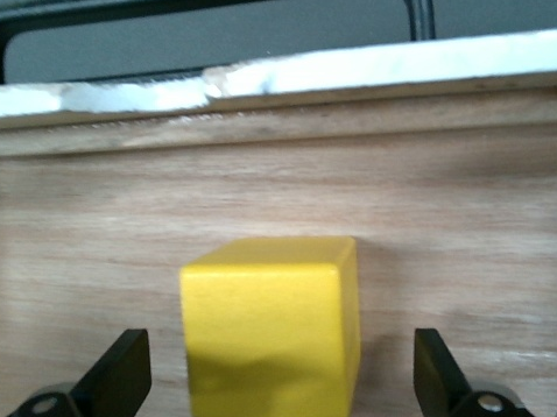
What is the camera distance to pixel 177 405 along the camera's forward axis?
19.8 centimetres

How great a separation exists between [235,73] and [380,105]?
44 millimetres

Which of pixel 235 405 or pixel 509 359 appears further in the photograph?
pixel 509 359

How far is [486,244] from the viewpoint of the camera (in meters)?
0.159

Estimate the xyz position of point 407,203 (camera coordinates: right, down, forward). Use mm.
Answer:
(47, -2, 163)

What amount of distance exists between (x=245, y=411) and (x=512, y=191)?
114mm

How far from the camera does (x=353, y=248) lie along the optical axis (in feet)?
0.526

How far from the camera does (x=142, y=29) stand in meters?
0.298

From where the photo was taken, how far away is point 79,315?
202 millimetres

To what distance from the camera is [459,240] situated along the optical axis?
161 millimetres

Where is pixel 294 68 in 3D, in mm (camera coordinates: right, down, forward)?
(4, -32, 102)

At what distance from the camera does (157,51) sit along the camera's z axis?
29.9cm

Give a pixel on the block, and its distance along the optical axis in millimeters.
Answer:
(270, 330), 126 millimeters

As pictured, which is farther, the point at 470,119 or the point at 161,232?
the point at 161,232

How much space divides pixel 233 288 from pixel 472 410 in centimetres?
6.6

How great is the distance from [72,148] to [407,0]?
0.385 ft

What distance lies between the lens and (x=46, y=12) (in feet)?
0.500

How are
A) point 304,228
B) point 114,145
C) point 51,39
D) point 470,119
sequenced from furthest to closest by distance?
point 51,39 → point 304,228 → point 114,145 → point 470,119
